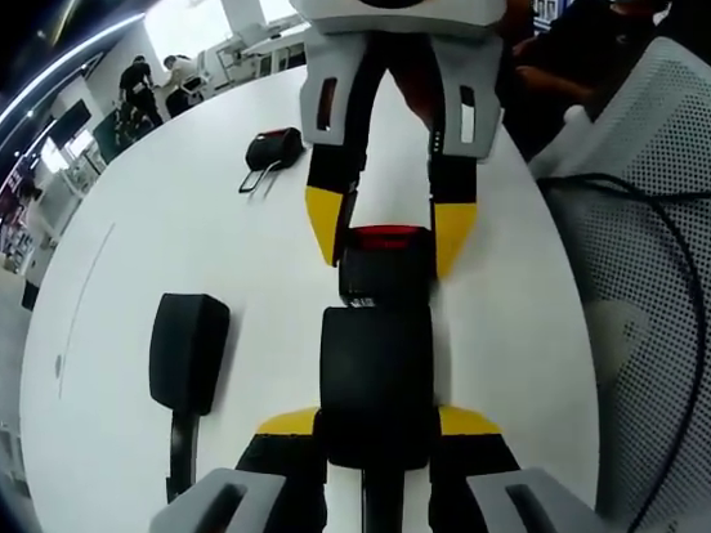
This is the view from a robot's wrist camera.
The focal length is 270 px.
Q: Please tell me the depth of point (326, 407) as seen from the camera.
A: 9.9 cm
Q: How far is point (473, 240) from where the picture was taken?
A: 16.3 cm
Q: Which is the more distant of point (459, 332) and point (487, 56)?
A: Point (459, 332)
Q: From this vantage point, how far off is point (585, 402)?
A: 9.5 cm
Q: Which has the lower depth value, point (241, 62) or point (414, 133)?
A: Point (414, 133)
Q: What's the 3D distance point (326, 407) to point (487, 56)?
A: 16.7 cm
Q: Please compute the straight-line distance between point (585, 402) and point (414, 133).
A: 25.8 cm
